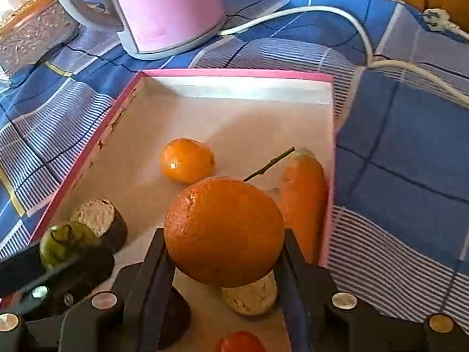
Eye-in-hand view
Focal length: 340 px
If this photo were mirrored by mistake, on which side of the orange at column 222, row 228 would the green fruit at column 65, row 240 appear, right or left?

right

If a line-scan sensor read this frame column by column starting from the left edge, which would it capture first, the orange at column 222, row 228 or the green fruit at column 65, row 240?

the green fruit

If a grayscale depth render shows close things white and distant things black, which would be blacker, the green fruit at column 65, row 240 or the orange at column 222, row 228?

the green fruit

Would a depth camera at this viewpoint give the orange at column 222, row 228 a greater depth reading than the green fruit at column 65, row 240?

no

